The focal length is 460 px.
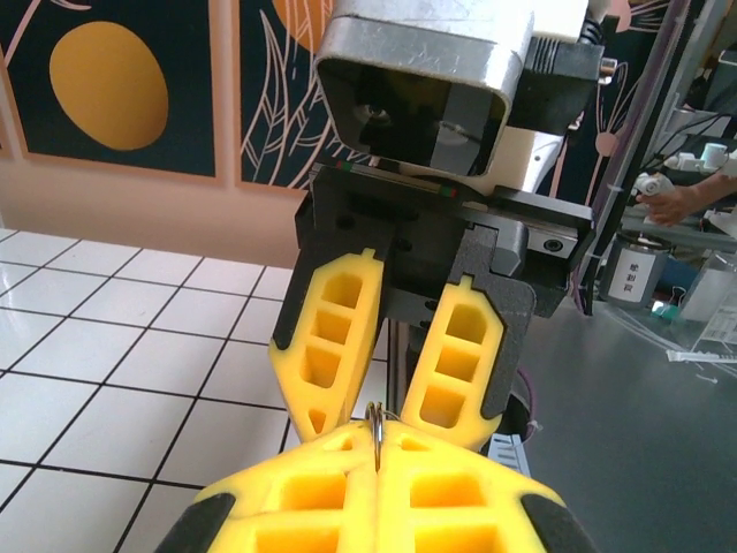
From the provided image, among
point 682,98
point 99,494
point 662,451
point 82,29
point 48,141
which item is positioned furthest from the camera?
point 48,141

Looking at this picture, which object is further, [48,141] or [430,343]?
[48,141]

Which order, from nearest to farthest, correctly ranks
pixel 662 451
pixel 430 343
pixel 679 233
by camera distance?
pixel 430 343
pixel 662 451
pixel 679 233

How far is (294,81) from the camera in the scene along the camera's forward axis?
0.653 m

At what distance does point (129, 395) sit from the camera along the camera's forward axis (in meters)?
0.463

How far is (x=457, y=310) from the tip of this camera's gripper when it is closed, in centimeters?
5.2

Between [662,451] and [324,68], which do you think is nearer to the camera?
[324,68]

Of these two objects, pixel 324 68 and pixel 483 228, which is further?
pixel 483 228

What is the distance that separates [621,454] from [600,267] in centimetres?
35.7

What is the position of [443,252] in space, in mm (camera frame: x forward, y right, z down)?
(154, 26, -9)

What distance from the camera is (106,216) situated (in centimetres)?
76.9

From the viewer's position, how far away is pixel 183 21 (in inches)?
24.64

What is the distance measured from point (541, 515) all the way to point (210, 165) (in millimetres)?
748

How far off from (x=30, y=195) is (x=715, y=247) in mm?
1424

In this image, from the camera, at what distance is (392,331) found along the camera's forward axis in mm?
618

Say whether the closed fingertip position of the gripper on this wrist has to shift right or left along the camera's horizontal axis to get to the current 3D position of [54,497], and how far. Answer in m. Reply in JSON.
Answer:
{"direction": "left", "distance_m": 0.253}

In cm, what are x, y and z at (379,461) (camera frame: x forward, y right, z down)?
(7.4, 0.2, 3.0)

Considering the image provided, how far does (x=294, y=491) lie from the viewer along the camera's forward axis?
0.240 feet

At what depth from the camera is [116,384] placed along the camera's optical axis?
0.473m

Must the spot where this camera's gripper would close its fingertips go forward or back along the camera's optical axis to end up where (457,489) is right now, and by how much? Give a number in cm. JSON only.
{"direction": "back", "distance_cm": 2.1}

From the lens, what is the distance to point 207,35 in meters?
0.631

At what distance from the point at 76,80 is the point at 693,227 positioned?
1337mm

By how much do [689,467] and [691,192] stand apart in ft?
2.723

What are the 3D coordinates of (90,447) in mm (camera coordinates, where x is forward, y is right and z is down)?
(405, -248, 151)

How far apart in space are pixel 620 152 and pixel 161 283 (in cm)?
68.2

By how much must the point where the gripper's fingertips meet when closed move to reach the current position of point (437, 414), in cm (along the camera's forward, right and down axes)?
(3.7, 1.9, 0.5)

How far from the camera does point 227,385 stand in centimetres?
49.3
